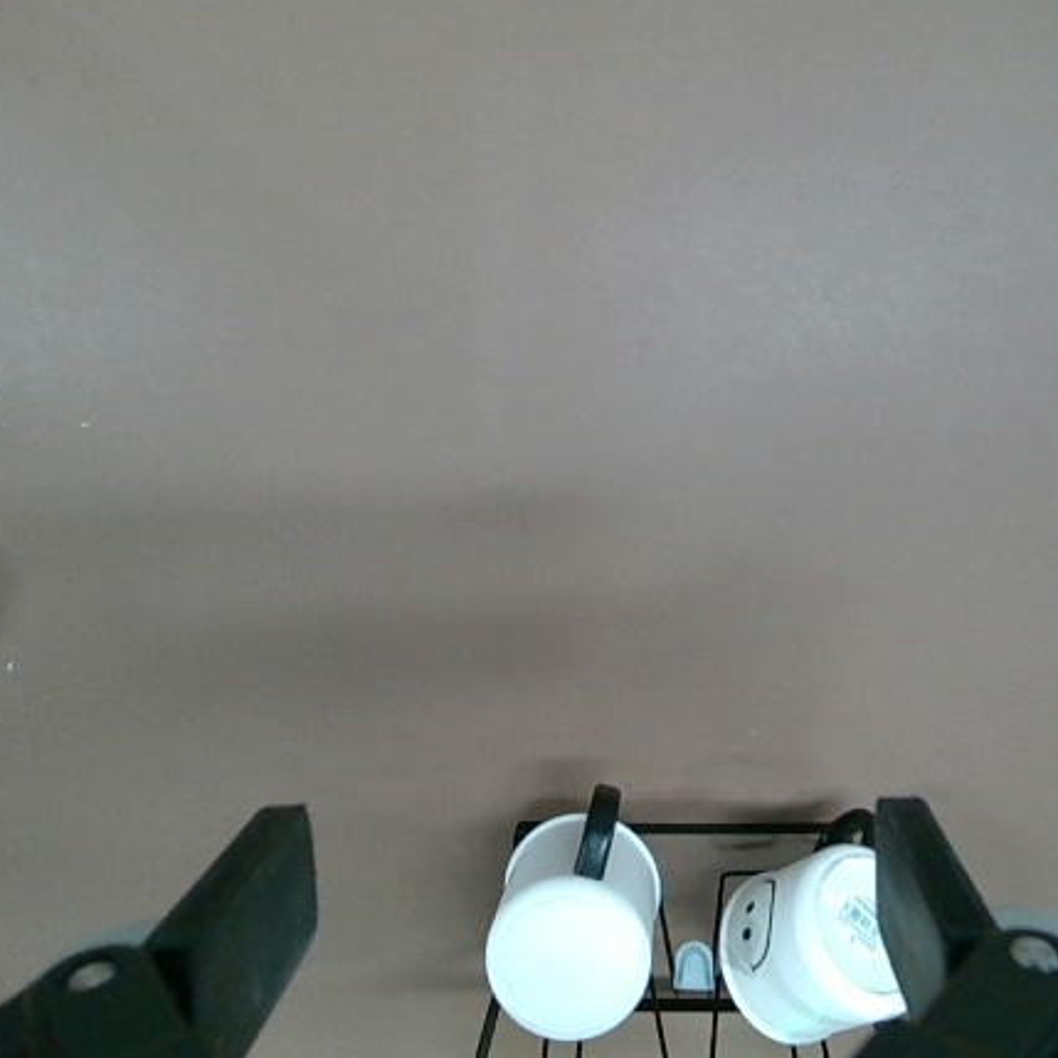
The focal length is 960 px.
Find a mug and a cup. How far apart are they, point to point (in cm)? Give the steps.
Mug: pixel (805, 960), depth: about 48.2 cm
Cup: pixel (568, 953), depth: about 48.8 cm
Difference in the image plane: about 12.1 cm
Depth difference = 48.8 - 48.2 = 0.6 cm
Total distance = sqrt(difference in the image plane^2 + depth difference^2) = sqrt(12.1^2 + 0.6^2) = 12.1 cm
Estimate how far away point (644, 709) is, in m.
0.631
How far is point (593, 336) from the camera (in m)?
0.603
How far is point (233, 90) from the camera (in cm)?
58.5
